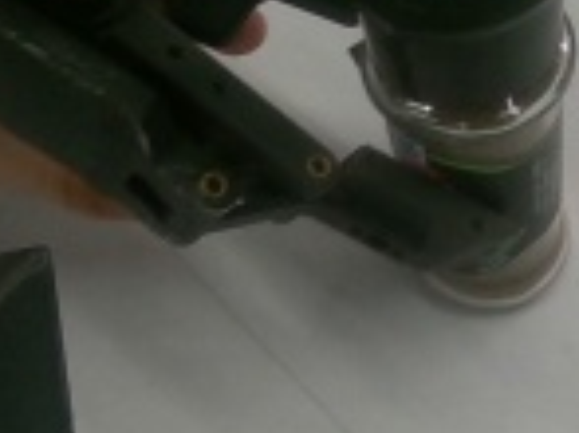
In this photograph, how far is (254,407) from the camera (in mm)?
218

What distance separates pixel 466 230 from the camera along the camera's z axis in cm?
17.4

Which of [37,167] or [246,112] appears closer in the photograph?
[246,112]

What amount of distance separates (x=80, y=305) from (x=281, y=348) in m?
0.061

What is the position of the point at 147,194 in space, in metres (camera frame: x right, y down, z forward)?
(-0.024, -0.004, 0.156)

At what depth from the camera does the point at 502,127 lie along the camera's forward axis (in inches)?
6.05

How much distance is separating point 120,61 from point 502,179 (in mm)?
75

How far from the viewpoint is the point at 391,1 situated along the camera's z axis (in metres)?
0.138

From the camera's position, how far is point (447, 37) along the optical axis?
5.40 inches

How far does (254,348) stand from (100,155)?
0.090 metres

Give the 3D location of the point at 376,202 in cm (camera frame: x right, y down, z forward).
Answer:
(1.7, -0.3, 16.8)

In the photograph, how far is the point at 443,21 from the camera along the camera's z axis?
135mm

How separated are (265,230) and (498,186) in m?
0.092

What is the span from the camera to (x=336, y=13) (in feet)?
0.646

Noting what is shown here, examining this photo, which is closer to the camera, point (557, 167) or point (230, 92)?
point (230, 92)

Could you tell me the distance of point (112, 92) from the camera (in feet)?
0.474

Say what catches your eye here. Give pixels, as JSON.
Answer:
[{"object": "small glass jar", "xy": [470, 108]}]

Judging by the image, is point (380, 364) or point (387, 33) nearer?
point (387, 33)
